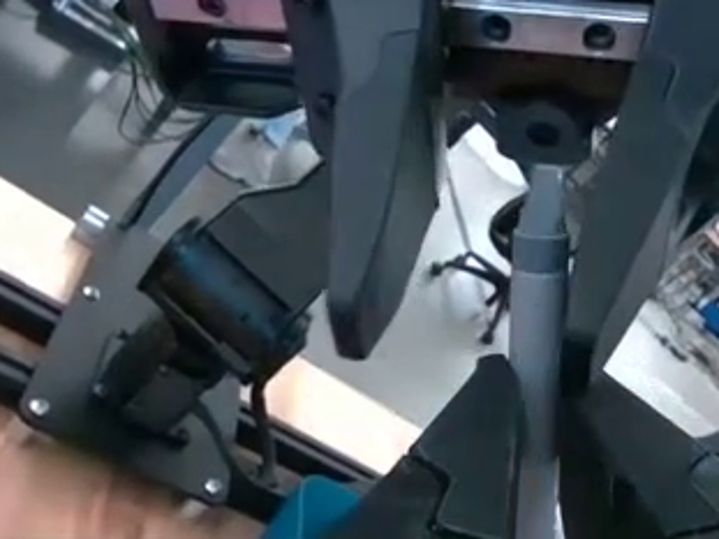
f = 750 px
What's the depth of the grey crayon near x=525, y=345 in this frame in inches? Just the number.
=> 4
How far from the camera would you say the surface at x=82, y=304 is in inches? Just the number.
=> 20
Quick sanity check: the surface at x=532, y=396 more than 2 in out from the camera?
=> Yes
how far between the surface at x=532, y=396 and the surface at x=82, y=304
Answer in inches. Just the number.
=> 18
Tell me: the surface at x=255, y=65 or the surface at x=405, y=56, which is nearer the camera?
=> surface at x=405, y=56
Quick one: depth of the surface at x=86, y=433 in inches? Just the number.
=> 17
